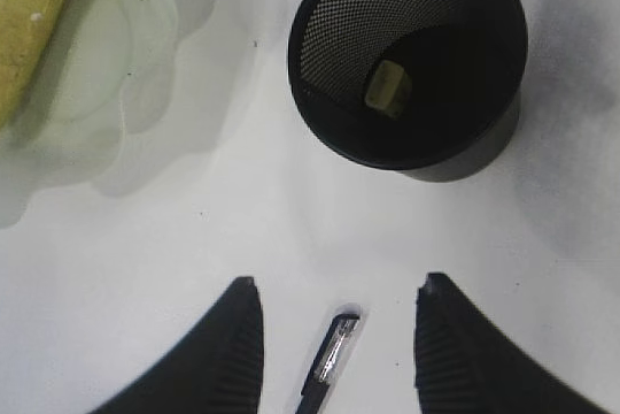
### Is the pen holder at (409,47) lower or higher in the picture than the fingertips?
The pen holder at (409,47) is higher in the picture.

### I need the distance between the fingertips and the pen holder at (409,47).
Right now, the pen holder is 0.192 m from the gripper tips.

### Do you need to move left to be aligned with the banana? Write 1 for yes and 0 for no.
1

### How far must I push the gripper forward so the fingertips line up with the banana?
The banana lies ahead of the gripper tips, along the gripper axis, by 0.245 m.

